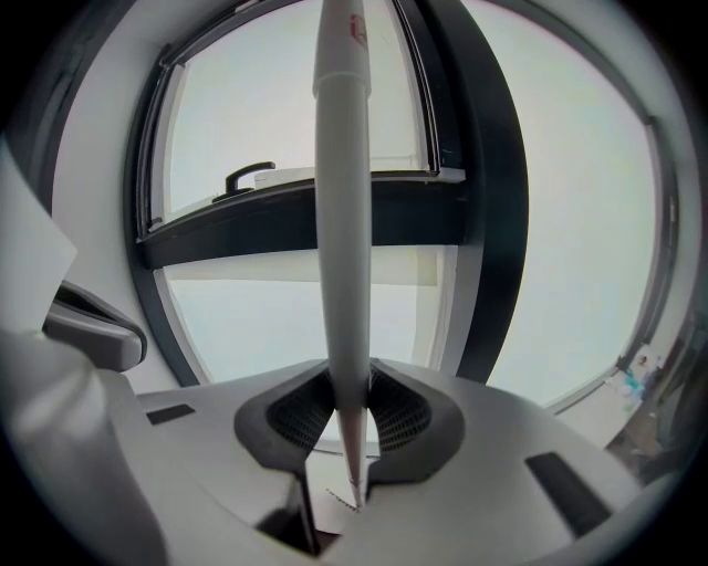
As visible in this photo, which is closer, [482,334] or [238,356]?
[482,334]

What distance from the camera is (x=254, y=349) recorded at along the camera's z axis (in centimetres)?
41.4

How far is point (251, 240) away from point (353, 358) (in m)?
0.273

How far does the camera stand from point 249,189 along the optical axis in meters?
0.271

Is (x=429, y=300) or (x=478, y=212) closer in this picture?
(x=478, y=212)

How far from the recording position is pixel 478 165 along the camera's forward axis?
0.153m

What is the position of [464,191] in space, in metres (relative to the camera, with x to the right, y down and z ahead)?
(0.149, -0.120, 0.188)

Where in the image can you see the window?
[232,112]

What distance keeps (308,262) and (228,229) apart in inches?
6.40

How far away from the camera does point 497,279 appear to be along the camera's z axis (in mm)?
181

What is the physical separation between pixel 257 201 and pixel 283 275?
0.506 feet

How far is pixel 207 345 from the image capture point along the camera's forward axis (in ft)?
1.486

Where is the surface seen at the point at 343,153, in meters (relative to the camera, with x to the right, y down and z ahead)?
(-0.004, -0.046, 0.052)

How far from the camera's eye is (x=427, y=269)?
29.1cm

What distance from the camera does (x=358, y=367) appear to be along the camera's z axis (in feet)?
0.254

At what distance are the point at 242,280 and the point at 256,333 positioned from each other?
14.7 centimetres

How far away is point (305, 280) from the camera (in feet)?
1.083

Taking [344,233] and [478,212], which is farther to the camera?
[478,212]
